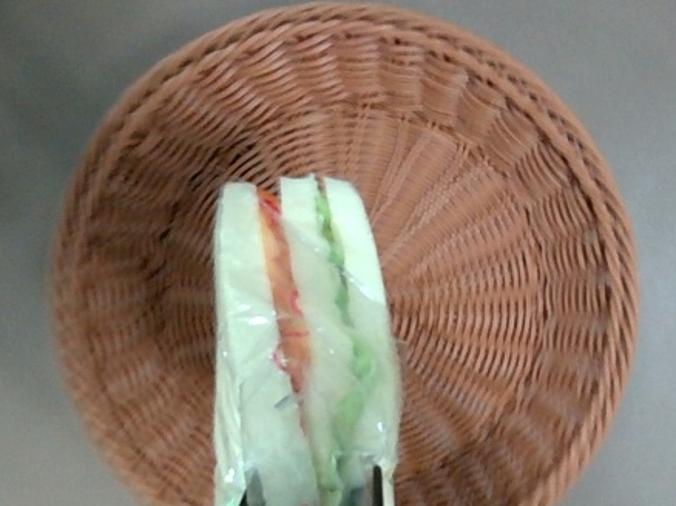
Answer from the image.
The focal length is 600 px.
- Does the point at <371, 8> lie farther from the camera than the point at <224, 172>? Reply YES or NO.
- NO
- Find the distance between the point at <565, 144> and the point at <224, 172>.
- 7.0 inches
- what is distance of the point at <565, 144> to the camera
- 10.7 inches
